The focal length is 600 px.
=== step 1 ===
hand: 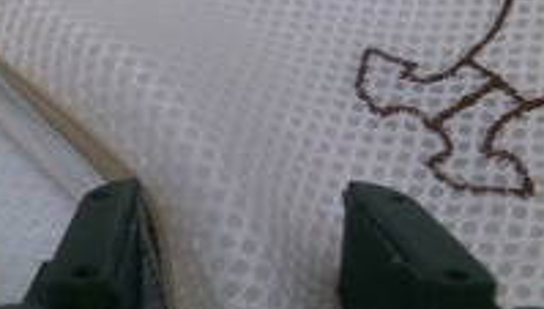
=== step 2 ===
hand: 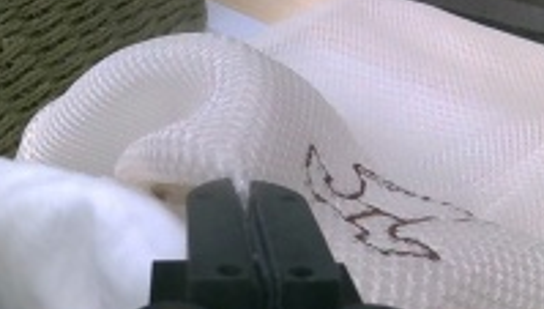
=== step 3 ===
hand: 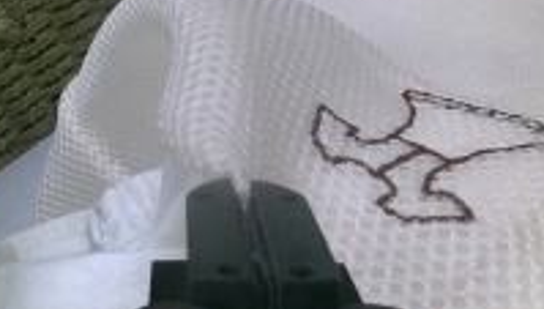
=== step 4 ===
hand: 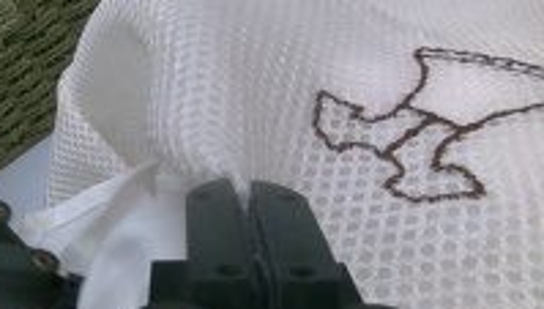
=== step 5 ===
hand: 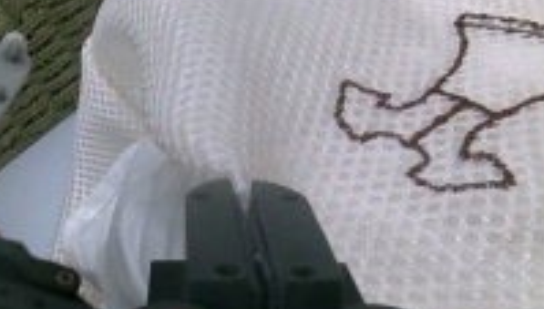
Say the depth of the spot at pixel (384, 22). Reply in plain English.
18.6 centimetres or so.
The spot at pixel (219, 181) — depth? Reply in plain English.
Maybe 11.6 centimetres.
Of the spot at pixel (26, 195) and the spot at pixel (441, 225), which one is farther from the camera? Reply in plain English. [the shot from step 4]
I think the spot at pixel (26, 195).
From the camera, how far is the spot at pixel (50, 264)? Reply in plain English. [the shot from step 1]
Around 7.2 centimetres.
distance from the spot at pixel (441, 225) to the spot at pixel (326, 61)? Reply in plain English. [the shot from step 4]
Around 6.0 centimetres.
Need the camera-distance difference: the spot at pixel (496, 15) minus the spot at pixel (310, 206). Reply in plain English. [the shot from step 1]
4.8 centimetres.
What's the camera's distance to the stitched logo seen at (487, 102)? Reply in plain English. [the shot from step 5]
Looks like 16.7 centimetres.
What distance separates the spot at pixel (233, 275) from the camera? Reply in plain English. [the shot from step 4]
That's 8.1 centimetres.
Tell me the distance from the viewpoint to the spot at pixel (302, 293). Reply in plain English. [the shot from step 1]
9.1 centimetres.
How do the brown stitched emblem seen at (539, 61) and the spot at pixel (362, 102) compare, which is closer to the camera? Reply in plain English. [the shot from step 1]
The spot at pixel (362, 102) is the nearer one.
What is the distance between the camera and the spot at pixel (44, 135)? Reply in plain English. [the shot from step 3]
33.8 centimetres.
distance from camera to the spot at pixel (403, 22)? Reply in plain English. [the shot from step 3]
37.2 centimetres, roughly.
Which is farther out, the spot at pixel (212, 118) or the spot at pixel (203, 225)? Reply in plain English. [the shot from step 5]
The spot at pixel (212, 118).
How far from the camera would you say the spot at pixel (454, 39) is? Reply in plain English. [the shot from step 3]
Maybe 35.7 centimetres.
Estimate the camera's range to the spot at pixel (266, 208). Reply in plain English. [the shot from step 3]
The depth is 9.9 centimetres.
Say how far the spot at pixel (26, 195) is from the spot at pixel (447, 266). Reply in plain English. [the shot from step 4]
I get 25.0 centimetres.
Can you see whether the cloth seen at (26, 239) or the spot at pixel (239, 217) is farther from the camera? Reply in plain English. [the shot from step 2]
The cloth seen at (26, 239) is the more distant one.
